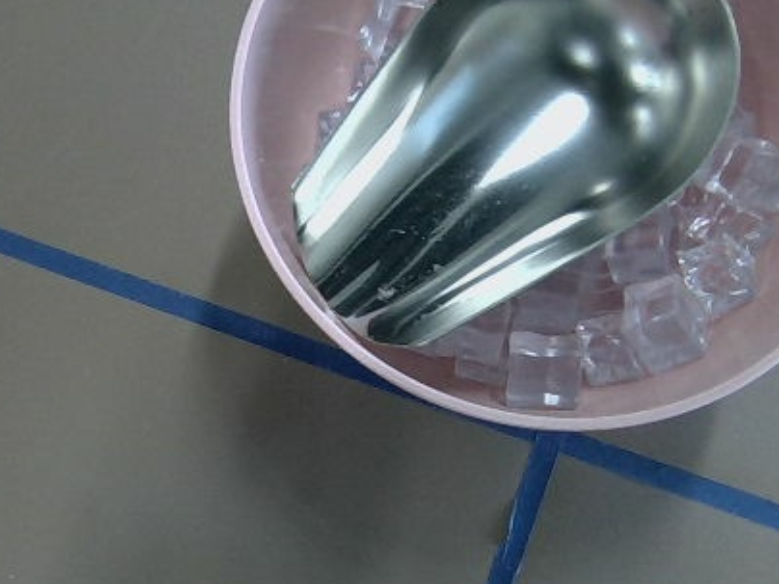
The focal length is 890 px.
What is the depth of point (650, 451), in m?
0.35
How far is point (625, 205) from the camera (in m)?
0.28
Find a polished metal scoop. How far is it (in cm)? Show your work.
Location: (558, 95)
Edge pixels: (426, 11), (654, 206)
Size in pixels = sqrt((654 - 426)**2 + (206 - 11)**2) = 300 px
True size ~ 9.6 cm
Distance = focal length * true size / size in pixels = 890 * 9.6 / 300 = 28.5 cm
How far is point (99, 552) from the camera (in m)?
0.35
